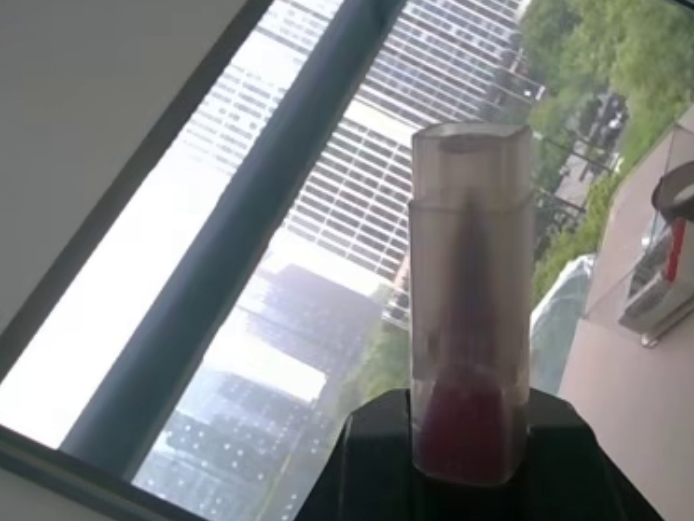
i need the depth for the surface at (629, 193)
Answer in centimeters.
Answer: 76 cm
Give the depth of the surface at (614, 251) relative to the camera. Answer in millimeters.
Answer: 691 mm
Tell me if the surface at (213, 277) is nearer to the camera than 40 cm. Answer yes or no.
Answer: no
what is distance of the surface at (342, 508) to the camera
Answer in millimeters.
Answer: 64 mm
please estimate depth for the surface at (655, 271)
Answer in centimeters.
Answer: 52 cm
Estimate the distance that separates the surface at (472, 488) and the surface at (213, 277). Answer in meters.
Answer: 0.87 m
